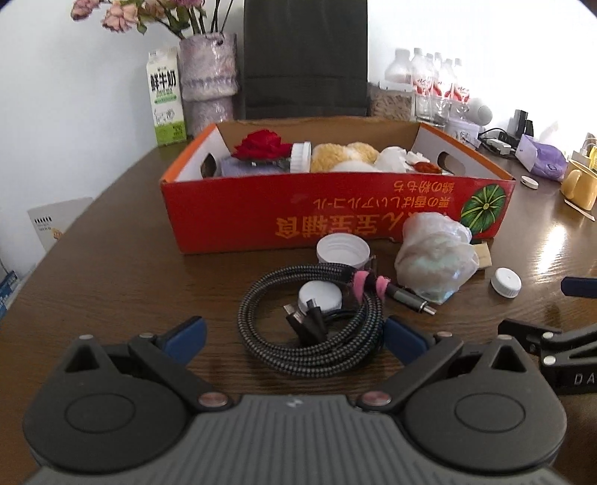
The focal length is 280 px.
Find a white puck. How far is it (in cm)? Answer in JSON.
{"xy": [321, 297], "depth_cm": 18.4}
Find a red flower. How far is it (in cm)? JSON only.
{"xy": [261, 146], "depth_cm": 26.2}
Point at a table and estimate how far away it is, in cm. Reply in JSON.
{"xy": [112, 291], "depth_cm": 20.4}
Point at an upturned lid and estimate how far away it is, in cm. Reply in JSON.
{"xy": [341, 252], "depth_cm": 21.3}
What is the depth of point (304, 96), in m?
0.519
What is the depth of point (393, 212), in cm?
22.2
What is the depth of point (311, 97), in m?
0.520
